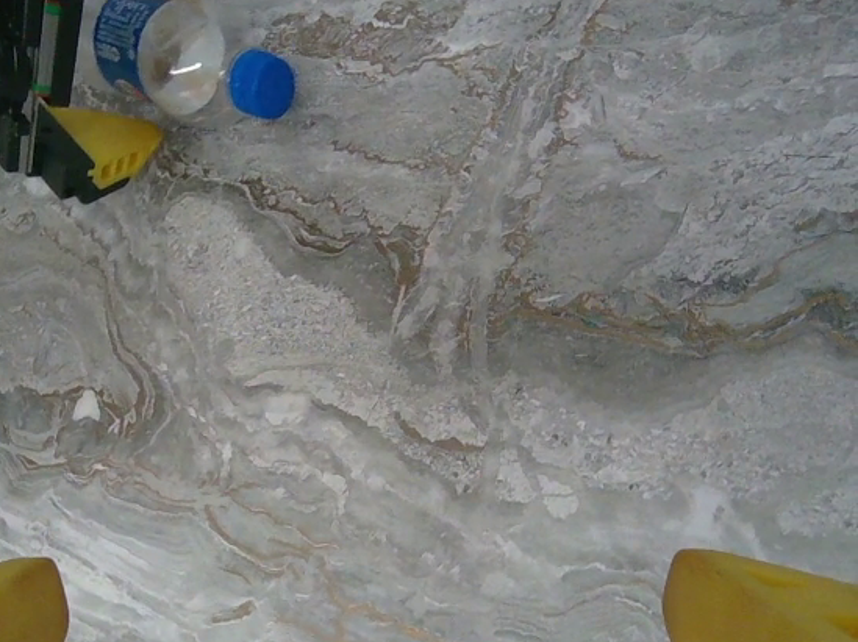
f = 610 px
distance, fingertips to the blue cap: 10.2 inches.
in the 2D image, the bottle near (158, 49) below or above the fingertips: Above.
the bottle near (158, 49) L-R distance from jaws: Left 4.0 inches.
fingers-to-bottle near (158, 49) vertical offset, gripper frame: Up 3.2 inches.
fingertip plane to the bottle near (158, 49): 10.8 inches.
